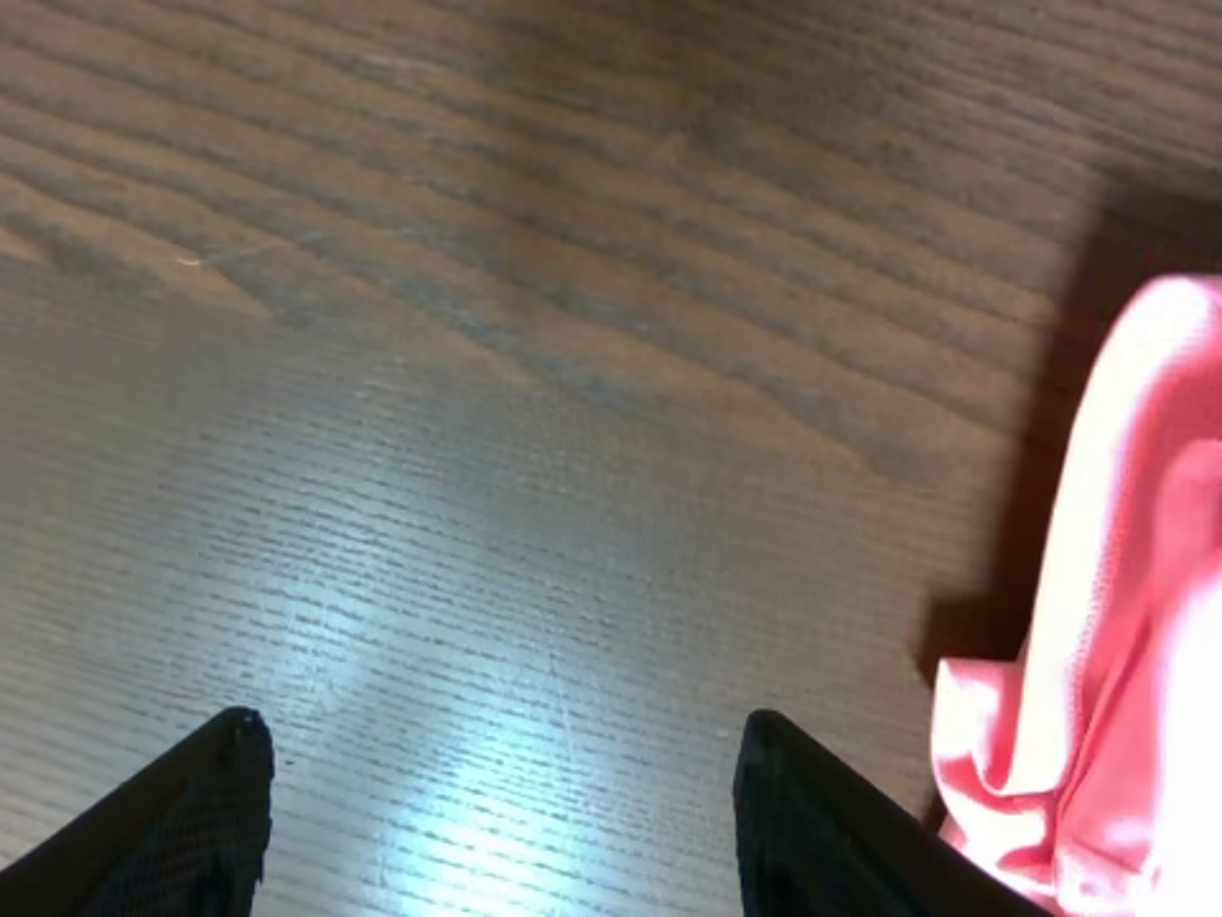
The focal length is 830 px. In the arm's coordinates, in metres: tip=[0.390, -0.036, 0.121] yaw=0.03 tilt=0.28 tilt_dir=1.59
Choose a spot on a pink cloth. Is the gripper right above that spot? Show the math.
Pink cloth: at (1113, 742)
Spot straight below the gripper: (487, 503)
Gap right in the image: about 0.142 m
Gap up in the image: about -0.043 m
Image right, in the arm's axes = (cos(yaw), sin(yaw)) = (cos(0.03), sin(0.03)) = (1.000, 0.030)
Image up, in the arm's axes = (-sin(yaw), cos(yaw)) = (-0.030, 1.000)
Move = gap right * image right + gap up * image up = 0.142 * (1.000, 0.030) + (-0.043) * (-0.030, 1.000) = (0.143, -0.039) m
Target = tip + move = (0.390, -0.036) + (0.143, -0.039) = (0.533, -0.075) m
Length of the move = sqrt(0.143^2 + (-0.039)^2) = 0.148 m
Lined up (within 0.02 m)? 0.148 >= 0.02, so no
